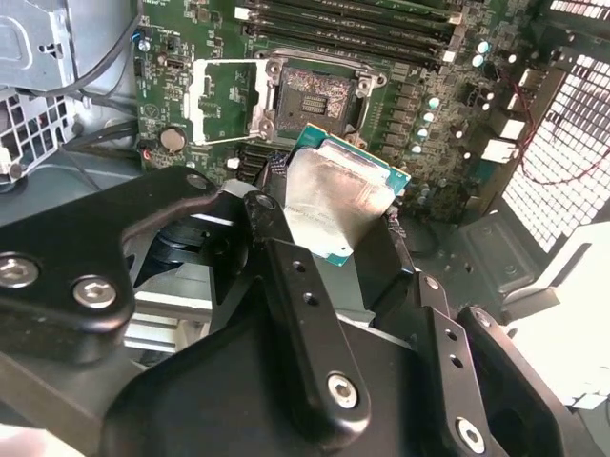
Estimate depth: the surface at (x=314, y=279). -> 85 millimeters from the camera.
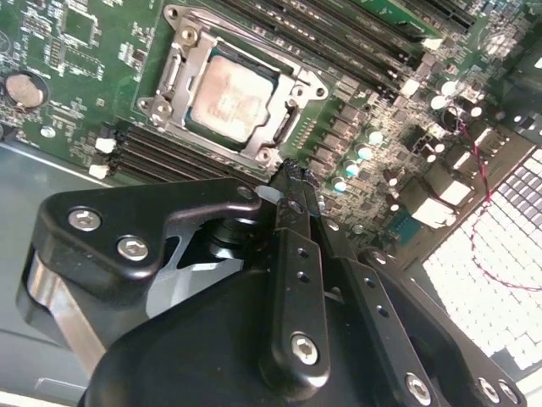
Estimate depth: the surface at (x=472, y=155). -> 212 millimeters from the camera.
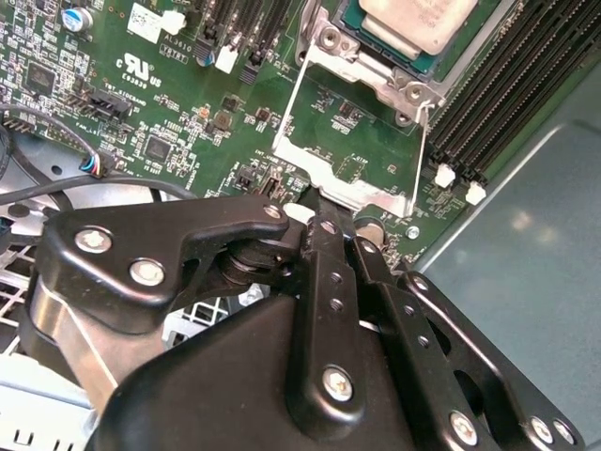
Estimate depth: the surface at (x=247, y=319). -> 75 millimeters from the camera.
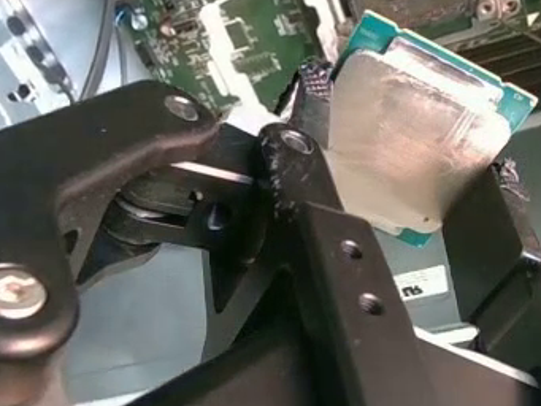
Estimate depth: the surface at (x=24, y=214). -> 74 millimeters from the camera.
